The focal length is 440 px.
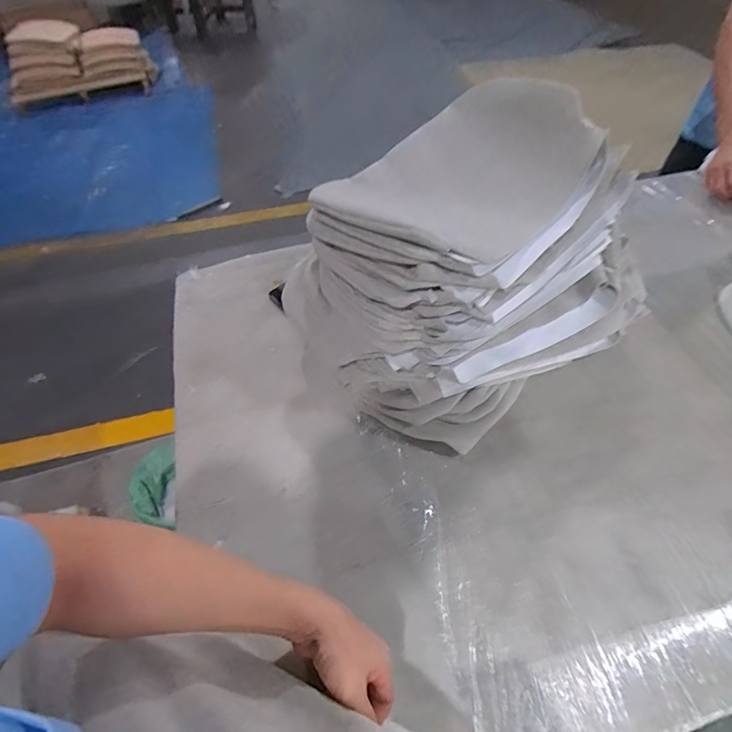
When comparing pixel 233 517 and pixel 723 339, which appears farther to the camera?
pixel 723 339

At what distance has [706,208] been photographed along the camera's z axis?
114.9cm

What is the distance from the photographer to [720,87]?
1020 millimetres

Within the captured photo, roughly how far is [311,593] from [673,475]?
1.960ft

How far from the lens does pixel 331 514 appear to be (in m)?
0.649

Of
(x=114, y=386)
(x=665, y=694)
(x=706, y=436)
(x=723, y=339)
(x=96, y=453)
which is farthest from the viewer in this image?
(x=114, y=386)

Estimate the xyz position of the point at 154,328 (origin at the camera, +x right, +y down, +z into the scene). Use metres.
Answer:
(-0.877, -0.157, 1.810)

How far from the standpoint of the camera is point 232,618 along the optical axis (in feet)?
1.296

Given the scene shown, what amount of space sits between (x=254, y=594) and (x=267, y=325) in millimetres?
580

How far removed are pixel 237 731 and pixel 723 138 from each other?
1.464 m

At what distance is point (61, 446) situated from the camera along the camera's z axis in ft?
5.094

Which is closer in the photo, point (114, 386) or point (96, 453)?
point (96, 453)

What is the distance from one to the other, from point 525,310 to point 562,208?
156mm

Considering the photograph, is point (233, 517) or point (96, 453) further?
point (96, 453)

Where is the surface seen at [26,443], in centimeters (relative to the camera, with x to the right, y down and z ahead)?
(-119.7, 27.1, 153.6)

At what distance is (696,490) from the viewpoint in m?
0.665

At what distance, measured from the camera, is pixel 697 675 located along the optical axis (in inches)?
20.73

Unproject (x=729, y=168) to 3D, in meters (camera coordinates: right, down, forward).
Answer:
(0.859, -0.466, 1.030)

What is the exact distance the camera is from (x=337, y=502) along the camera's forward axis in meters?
0.659

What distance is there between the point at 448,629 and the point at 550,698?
131mm

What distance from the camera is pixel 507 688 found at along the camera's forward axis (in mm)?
511

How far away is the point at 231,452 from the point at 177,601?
0.332 metres

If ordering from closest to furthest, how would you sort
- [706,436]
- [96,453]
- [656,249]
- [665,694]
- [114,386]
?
[665,694] < [706,436] < [656,249] < [96,453] < [114,386]
